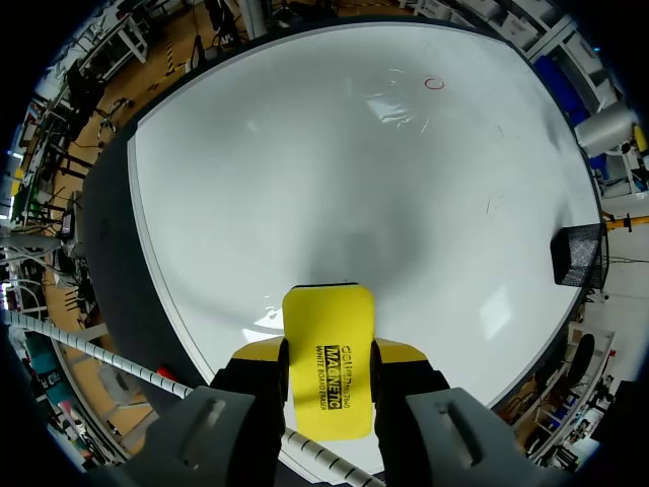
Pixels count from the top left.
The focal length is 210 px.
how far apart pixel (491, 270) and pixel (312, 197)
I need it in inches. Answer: 8 inches
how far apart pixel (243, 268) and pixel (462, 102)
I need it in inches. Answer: 12 inches
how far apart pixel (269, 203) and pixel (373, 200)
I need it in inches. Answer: 3 inches
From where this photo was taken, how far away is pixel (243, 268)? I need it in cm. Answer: 17 centimetres
